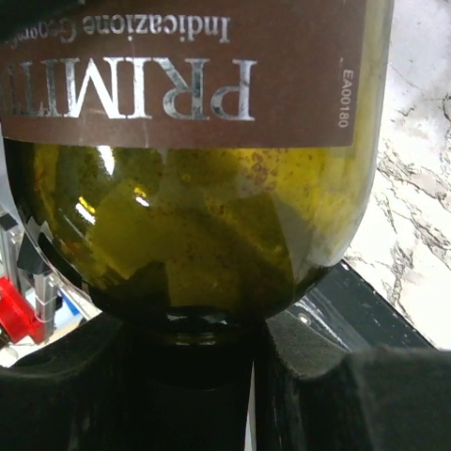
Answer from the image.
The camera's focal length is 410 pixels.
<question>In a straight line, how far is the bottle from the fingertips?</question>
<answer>About 9.1 cm straight-line.</answer>
